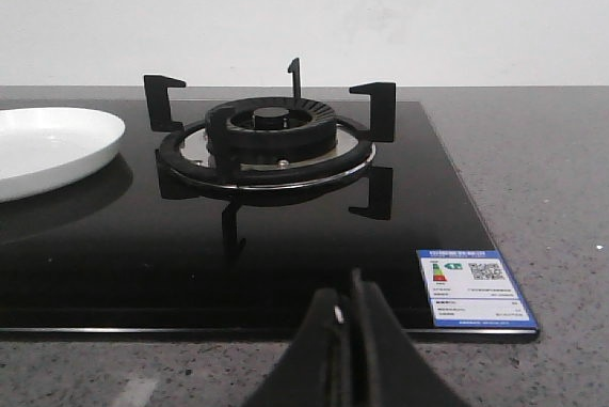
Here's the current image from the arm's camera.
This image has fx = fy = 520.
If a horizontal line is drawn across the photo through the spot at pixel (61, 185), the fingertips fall below it.
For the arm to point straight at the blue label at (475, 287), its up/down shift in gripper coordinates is 7.4 cm down.
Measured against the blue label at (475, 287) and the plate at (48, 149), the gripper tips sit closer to the blue label.
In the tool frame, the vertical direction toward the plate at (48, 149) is down.
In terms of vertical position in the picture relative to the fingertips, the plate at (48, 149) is further up.
